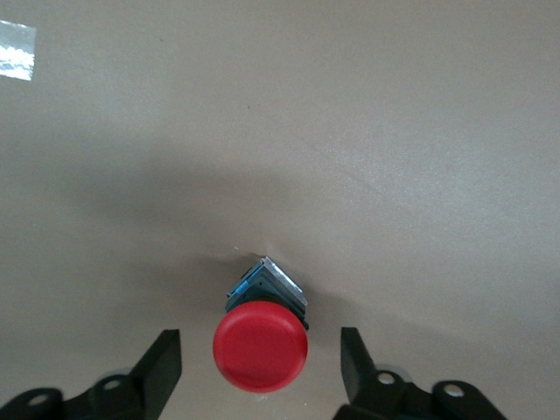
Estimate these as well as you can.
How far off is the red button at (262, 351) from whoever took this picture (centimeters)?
13.5 cm
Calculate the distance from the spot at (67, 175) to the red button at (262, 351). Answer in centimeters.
15.9 cm
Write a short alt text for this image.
Red button-like object between black gripper fingers
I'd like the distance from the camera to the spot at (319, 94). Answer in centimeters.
19.7 cm
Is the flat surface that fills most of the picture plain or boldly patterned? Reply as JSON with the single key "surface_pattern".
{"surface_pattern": "plain"}
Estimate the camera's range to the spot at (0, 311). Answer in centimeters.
21.2 cm
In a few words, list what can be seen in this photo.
Red round-topped object, black gripper fingers, shiny silver strip, plain surface
